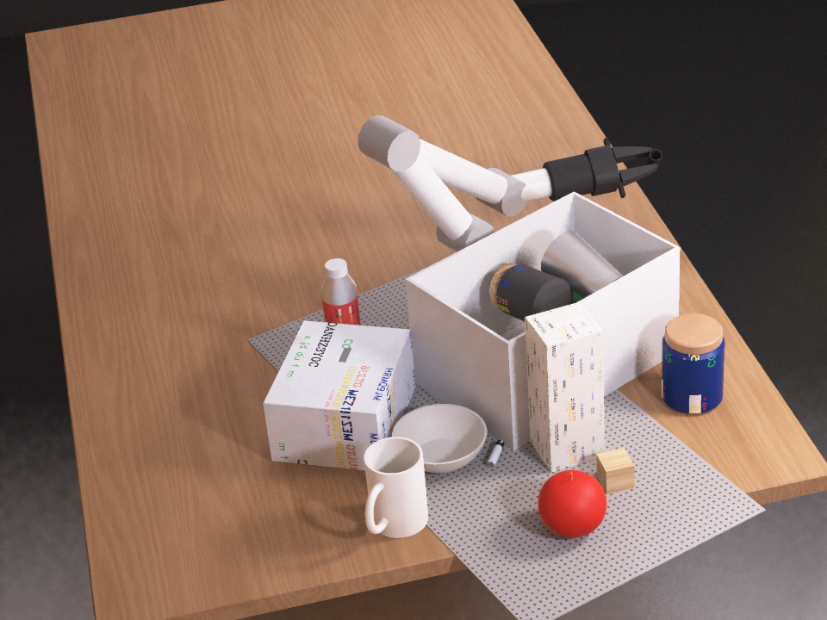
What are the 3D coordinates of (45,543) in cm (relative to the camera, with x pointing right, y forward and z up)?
(-71.1, 339.3, -45.2)

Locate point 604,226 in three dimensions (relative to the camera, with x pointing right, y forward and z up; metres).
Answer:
(0.260, 2.393, 0.114)

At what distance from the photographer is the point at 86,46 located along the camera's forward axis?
3.297 m

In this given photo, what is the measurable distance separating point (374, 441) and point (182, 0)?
10.618ft

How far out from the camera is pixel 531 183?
255.7 cm

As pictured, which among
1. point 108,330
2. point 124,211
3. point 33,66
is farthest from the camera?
point 33,66

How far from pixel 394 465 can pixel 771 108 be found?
270.5 cm

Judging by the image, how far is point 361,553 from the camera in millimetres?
2109

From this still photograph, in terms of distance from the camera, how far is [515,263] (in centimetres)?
236.1

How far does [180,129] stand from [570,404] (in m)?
1.122

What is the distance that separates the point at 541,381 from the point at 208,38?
139.7 cm

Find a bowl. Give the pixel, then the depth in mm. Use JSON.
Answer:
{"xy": [444, 435], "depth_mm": 2267}

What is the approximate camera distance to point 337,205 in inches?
108.87

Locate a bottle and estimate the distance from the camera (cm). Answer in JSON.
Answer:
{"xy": [339, 294], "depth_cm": 239.8}

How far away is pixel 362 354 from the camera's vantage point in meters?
2.274

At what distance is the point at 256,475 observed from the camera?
2241 mm

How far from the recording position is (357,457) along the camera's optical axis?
7.288 ft

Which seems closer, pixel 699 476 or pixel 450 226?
pixel 699 476

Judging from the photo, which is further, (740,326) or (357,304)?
(740,326)
